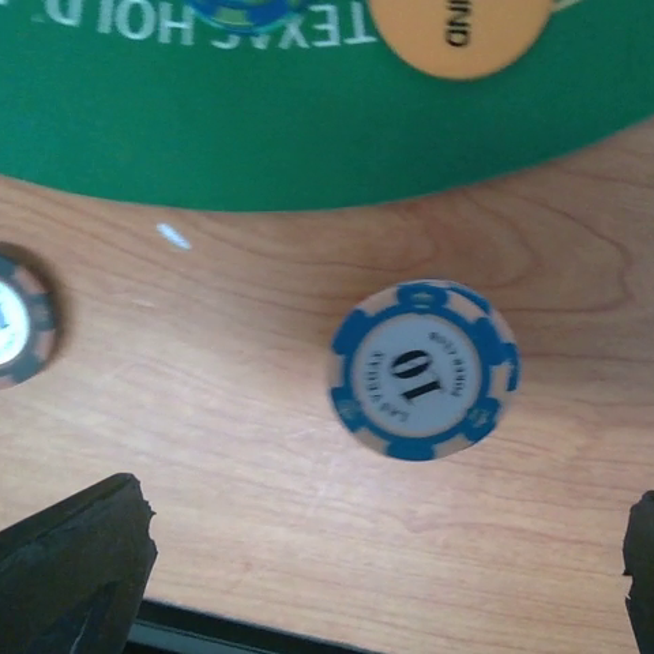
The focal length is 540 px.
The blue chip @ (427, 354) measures 41 mm across.
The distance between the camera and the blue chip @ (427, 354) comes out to 117 mm.
